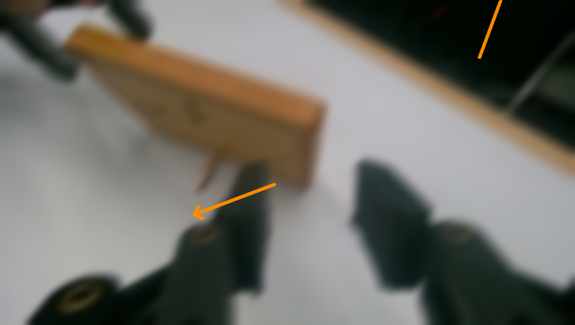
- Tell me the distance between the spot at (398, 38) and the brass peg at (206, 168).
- Roughly 180 cm.
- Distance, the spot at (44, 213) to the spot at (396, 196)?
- ~25 cm
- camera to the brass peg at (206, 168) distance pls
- 26 cm from the camera.
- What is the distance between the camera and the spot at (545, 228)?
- 28 cm.
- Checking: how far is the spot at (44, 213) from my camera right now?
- Looks like 22 cm.
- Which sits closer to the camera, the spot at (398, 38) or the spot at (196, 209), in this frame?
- Should be the spot at (196, 209).
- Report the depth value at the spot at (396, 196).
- Somewhere near 8 cm.
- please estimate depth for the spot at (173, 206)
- I'd say 24 cm.
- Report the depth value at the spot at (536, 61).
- Approximately 168 cm.
